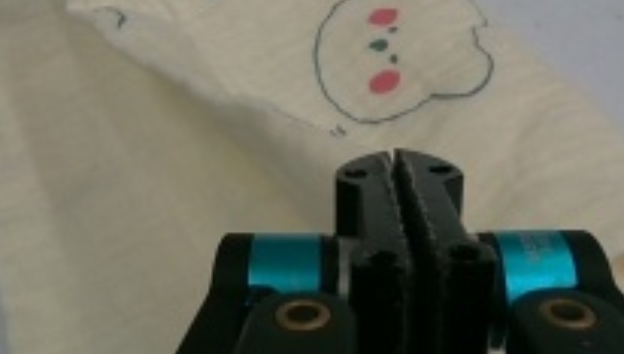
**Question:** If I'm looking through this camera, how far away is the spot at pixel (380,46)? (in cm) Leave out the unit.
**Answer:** 18.3

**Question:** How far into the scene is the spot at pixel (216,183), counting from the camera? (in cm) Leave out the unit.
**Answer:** 18.7

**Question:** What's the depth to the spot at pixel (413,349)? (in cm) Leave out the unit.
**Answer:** 8.6

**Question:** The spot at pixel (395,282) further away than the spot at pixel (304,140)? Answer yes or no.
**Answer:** no

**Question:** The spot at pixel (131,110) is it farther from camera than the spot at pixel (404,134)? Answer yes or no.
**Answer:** yes

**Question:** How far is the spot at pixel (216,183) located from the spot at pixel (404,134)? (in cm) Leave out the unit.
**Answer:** 5.5

